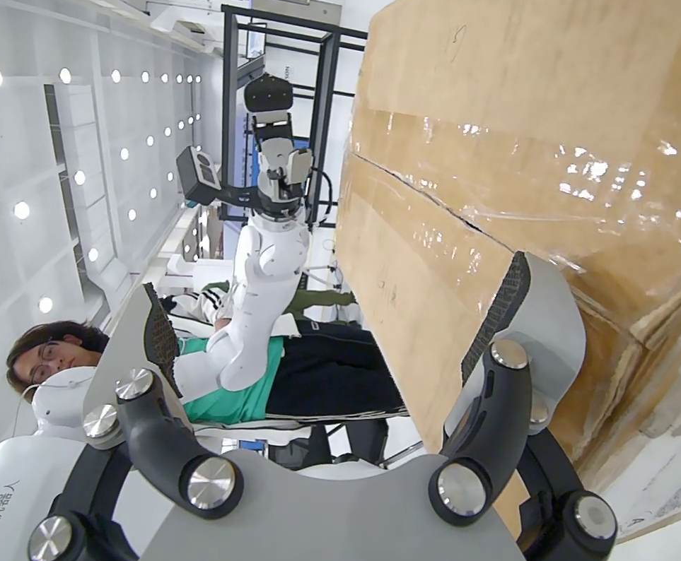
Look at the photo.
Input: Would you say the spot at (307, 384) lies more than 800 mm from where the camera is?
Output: yep
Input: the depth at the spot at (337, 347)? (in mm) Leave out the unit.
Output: 1145
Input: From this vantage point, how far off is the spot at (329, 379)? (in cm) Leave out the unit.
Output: 108.4
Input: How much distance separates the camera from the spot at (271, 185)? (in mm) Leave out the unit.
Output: 416
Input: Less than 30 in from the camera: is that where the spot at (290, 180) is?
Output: yep
